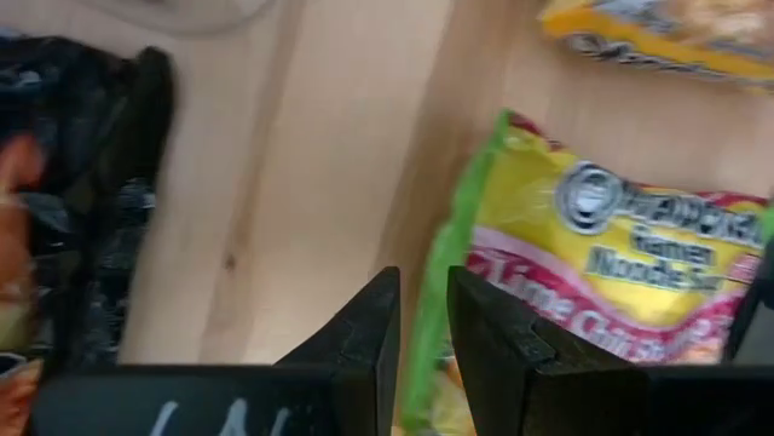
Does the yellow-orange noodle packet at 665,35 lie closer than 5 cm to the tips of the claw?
no
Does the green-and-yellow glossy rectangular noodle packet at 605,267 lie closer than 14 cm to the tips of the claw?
yes
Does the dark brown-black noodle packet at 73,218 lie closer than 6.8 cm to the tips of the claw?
no
